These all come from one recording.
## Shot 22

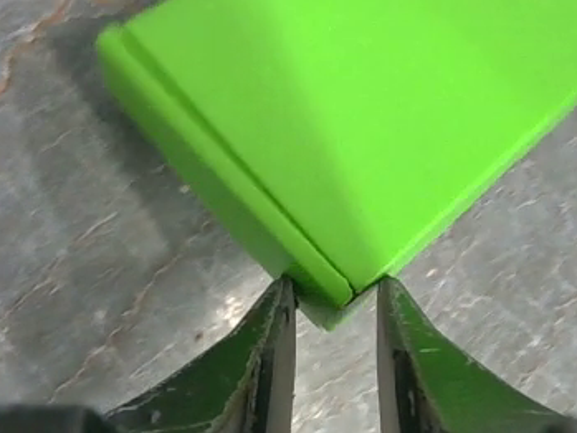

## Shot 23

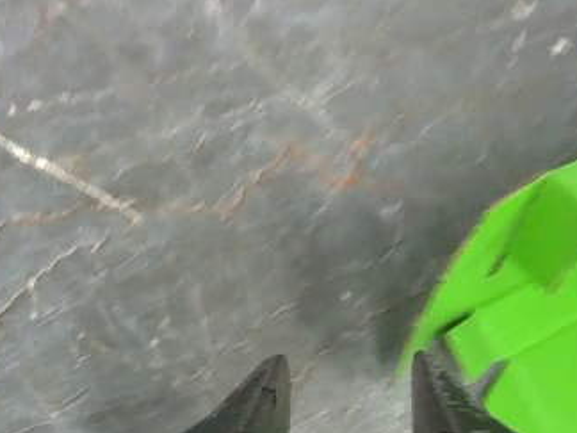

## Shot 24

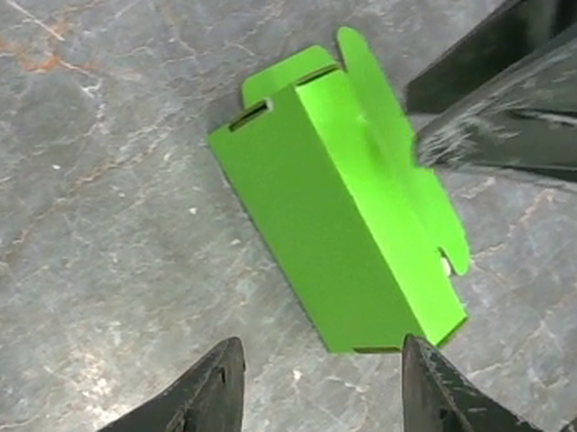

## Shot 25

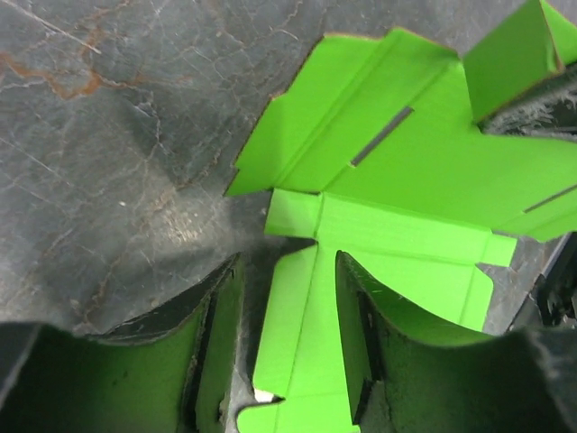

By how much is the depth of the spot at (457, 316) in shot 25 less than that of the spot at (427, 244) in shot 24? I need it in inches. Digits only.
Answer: 2.2
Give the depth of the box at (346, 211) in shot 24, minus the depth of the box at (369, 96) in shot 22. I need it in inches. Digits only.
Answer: 4.7
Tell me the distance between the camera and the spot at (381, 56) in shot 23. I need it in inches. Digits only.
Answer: 11.4
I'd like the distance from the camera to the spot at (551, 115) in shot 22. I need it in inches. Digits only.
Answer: 6.3
